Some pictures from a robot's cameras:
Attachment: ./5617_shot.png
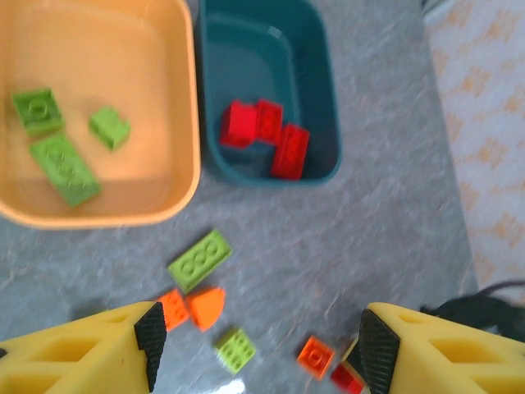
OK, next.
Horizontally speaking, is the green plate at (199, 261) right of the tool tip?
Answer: No
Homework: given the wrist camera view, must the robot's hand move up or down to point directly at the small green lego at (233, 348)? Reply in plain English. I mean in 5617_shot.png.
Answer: Down, in the camera frame.
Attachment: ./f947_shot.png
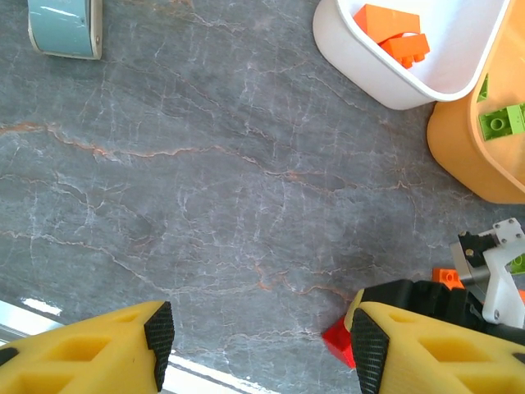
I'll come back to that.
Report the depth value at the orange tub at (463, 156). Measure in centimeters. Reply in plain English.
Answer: Its depth is about 31.3 cm.
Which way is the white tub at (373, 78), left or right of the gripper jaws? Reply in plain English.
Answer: My answer: right.
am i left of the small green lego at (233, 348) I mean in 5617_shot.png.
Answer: No
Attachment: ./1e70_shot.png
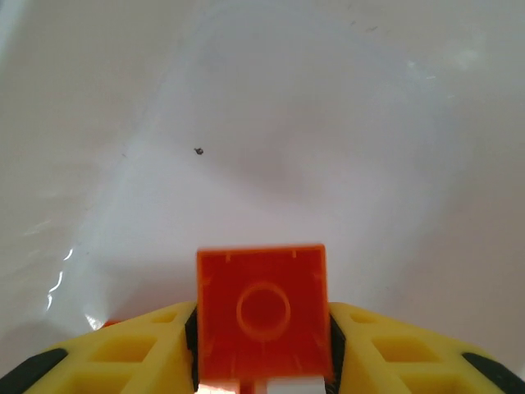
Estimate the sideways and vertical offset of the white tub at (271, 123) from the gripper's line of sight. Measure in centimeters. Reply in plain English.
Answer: You'd go 0.3 cm right and 4.1 cm up.
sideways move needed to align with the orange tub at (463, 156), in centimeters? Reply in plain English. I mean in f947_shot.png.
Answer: Maybe 19.6 cm right.
